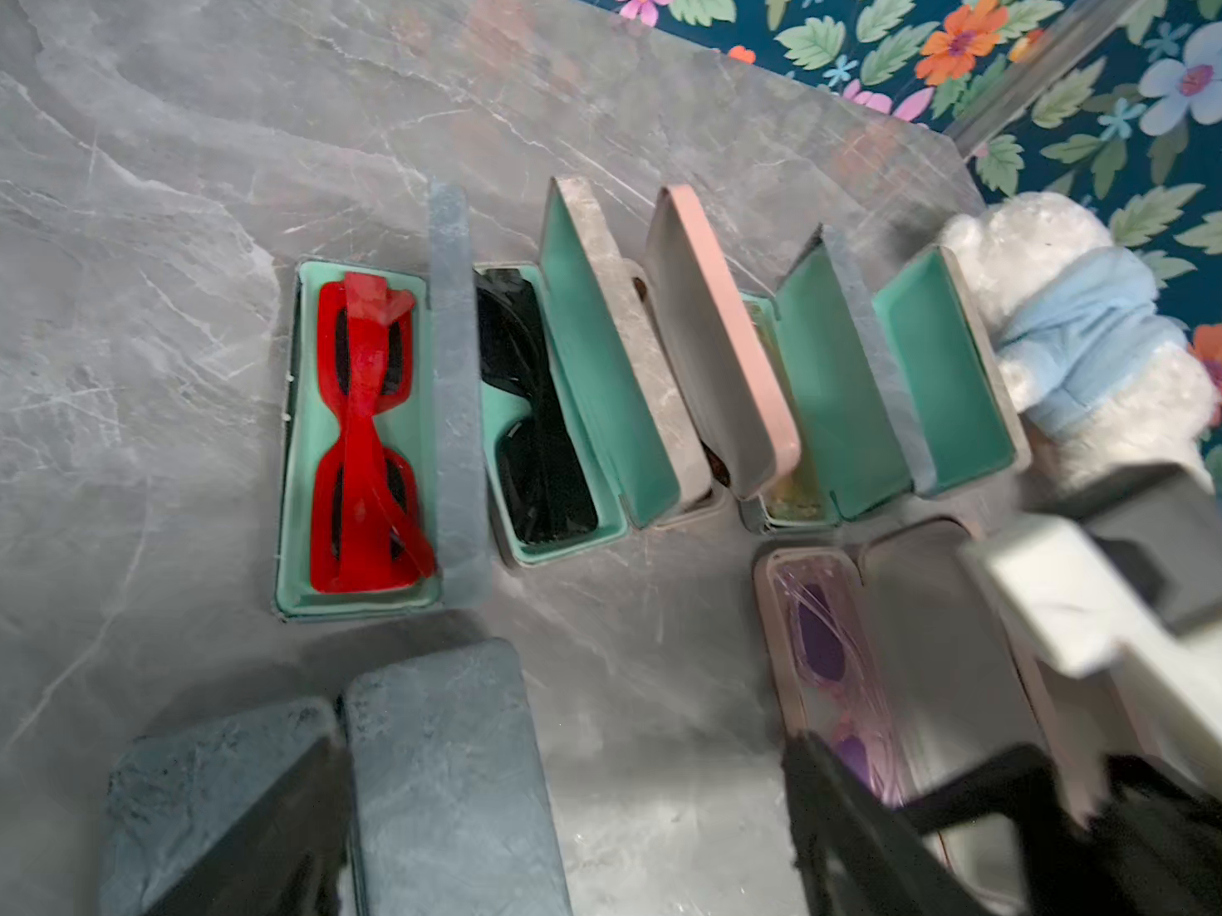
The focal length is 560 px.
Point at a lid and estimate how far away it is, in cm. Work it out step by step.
Pixel: (734, 398)
Opposite edges: (654, 214), (770, 482)
Size in pixels = √((770 − 654)² + (482 − 214)²) = 292 px
True size ≈ 16.3 cm
Depth = focal length × true size / size in pixels = 560 × 16.3 / 292 = 31.3 cm
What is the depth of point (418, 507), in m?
0.250
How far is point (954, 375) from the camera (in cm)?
36.9
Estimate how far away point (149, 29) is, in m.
0.311
